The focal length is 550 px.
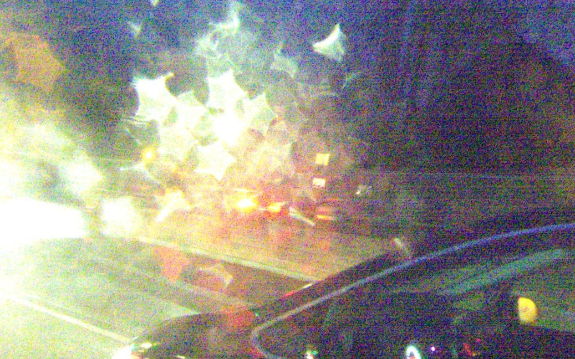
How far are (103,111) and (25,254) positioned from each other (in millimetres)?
14070

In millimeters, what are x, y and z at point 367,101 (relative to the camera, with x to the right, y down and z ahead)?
(4064, -3712, 27143)

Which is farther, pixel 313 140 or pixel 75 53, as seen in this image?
pixel 313 140

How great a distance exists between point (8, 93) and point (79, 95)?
309 cm

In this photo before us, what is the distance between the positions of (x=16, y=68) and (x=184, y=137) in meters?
35.9

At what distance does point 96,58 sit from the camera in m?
23.2

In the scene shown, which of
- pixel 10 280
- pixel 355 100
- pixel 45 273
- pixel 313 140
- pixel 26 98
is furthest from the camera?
pixel 313 140

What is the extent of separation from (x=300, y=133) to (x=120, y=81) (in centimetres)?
4167

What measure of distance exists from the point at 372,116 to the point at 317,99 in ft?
25.5

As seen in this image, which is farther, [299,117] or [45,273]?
[299,117]

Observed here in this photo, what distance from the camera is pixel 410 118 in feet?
93.6

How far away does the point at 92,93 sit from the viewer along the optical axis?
77.1ft

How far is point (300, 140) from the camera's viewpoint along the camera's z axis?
64223 millimetres

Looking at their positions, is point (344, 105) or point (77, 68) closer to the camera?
point (77, 68)

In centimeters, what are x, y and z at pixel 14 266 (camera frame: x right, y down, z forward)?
(-432, 137, 962)

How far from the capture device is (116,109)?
23.4 meters

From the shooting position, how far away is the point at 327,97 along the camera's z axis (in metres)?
31.6

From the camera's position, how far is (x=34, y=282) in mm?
8437

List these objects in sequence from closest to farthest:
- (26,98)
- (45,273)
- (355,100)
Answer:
1. (45,273)
2. (26,98)
3. (355,100)

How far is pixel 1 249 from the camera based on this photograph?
977 cm

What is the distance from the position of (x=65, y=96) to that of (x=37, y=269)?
14441 millimetres

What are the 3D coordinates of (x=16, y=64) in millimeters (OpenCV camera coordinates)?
(-9754, -3993, 22461)

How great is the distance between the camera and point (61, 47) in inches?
904
